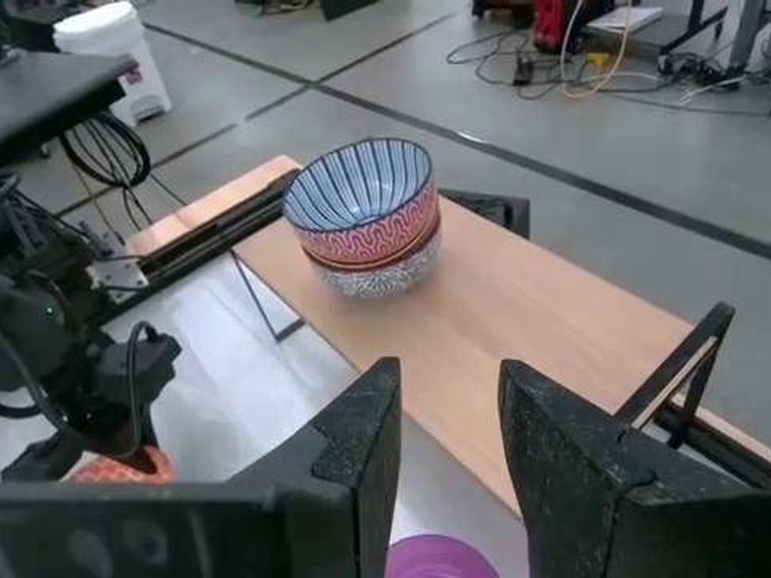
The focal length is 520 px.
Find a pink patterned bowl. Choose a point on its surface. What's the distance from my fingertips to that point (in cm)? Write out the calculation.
Where the fingertips would meet: at (452, 380), depth ≈ 10.9 cm
Pink patterned bowl: at (362, 198), depth ≈ 45.5 cm
Ahead = object depth − fingertip depth = 45.5 − 10.9 = 34.6 cm
Right of the fingertips ≈ -4.6 cm
Down from the fingertips ≈ -10.0 cm
Total distance = √(ahead² + right² + down²) = √(34.6² + (-4.6)² + (-10.0)²) = 36.3 cm
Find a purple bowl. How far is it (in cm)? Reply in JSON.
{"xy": [426, 556], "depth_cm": 41.5}
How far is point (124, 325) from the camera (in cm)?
69.7
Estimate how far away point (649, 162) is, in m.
2.20
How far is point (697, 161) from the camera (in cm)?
216.5
